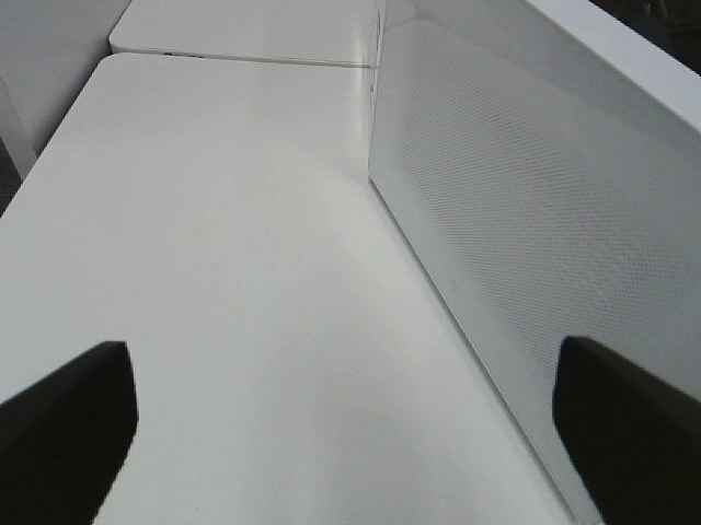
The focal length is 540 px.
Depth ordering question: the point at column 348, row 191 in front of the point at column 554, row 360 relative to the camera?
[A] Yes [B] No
B

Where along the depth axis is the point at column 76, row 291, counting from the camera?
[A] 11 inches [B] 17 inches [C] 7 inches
B

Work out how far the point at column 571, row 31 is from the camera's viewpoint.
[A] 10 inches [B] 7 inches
A

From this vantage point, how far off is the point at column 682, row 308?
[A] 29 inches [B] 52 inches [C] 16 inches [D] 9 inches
D

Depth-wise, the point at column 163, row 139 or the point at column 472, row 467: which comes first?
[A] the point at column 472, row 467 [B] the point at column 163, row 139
A

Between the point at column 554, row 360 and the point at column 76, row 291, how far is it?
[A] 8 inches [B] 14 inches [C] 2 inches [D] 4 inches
B

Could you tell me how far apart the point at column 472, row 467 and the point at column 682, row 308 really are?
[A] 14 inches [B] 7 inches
B

